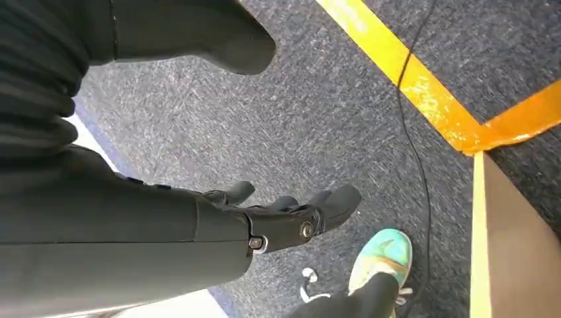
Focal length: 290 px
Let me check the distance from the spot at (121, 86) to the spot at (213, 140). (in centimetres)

49.0 centimetres.

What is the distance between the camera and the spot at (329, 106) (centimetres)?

67.4 centimetres.

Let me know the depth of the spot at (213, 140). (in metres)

0.931 metres.

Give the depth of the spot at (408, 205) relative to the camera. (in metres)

0.653 metres.

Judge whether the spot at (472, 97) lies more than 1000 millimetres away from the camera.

No.

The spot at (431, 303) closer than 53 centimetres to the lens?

No.

